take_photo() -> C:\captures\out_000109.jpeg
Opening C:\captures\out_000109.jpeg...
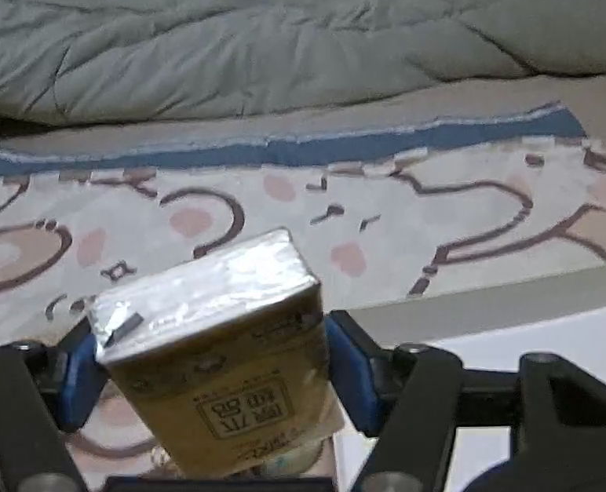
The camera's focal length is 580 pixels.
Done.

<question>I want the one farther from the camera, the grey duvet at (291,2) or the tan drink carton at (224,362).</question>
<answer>grey duvet</answer>
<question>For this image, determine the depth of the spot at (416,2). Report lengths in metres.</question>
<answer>0.804</answer>
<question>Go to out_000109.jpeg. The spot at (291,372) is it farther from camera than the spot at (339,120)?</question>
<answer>Nope.</answer>
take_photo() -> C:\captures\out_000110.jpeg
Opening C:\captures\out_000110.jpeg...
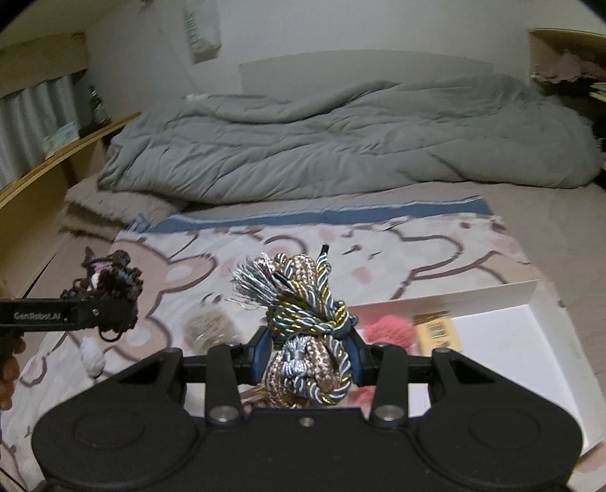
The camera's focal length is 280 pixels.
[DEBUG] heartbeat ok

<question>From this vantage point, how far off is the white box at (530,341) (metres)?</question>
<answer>0.304</answer>
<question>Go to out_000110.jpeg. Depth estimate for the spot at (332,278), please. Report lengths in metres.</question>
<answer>0.481</answer>
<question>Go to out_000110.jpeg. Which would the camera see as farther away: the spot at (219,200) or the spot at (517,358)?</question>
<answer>spot at (219,200)</answer>
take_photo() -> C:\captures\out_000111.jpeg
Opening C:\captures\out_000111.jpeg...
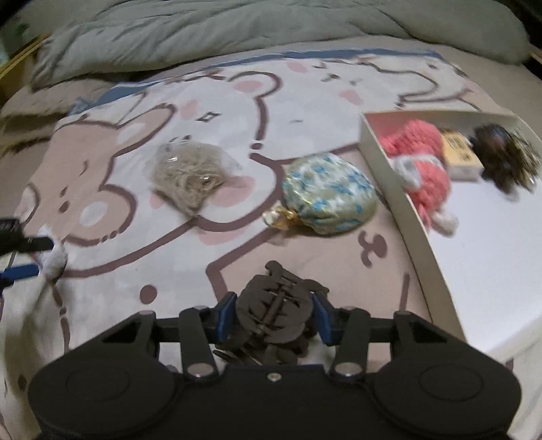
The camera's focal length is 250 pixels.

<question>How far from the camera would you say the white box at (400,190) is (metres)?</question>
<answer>0.192</answer>
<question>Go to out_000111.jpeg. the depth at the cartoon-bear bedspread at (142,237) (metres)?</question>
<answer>0.248</answer>
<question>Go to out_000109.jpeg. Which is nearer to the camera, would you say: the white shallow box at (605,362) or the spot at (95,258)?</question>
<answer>white shallow box at (605,362)</answer>
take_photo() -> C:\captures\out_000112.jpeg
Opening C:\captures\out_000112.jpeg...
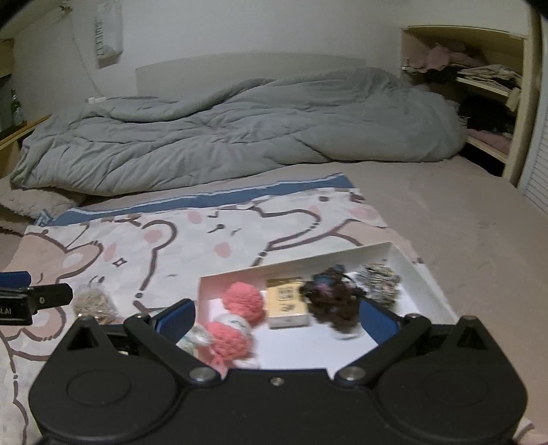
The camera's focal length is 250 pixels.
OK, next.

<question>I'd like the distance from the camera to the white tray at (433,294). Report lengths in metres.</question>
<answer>0.302</answer>
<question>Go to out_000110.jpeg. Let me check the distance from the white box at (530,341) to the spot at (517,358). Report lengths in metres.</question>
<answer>0.042</answer>
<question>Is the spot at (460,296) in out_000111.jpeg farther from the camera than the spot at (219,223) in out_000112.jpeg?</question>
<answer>Nope.</answer>
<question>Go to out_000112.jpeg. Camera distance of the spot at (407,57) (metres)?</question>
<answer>1.035</answer>
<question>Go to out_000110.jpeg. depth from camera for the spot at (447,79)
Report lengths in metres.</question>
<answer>0.812</answer>
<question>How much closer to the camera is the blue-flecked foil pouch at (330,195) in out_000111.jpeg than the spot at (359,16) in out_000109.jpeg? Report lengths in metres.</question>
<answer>0.596</answer>
